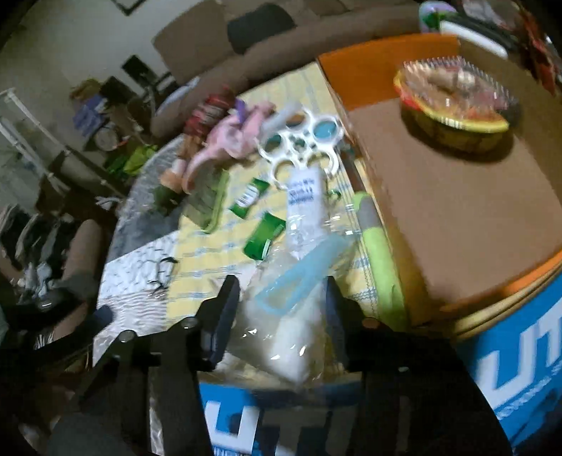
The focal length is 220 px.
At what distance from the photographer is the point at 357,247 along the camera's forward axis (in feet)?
0.592

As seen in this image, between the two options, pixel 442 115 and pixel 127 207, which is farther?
pixel 127 207

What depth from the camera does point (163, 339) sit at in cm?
6.7

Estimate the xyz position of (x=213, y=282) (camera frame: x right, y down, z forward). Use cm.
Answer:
(-7.4, 6.0, 22.7)

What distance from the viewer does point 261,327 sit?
4.52 inches

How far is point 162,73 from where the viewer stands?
1.254m

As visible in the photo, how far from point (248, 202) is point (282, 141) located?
0.089 meters

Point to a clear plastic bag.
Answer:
(294, 316)

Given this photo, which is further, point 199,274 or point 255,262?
point 199,274

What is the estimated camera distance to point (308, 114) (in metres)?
0.249

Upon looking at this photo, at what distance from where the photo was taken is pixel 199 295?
0.232 metres

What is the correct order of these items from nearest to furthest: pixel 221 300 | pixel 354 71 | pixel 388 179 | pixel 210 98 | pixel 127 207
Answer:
pixel 221 300
pixel 388 179
pixel 354 71
pixel 210 98
pixel 127 207

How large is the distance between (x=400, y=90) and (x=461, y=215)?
0.145 meters

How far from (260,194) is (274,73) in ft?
2.731

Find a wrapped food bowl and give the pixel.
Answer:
[455,99]

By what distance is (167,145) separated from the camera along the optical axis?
569 mm

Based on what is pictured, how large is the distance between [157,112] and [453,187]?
1.352 m

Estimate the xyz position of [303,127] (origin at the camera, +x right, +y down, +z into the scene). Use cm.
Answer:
(2.8, -12.5, 25.3)

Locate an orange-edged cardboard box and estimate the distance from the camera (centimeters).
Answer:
(440,209), 15.8 centimeters

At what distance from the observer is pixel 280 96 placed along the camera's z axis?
38.5cm
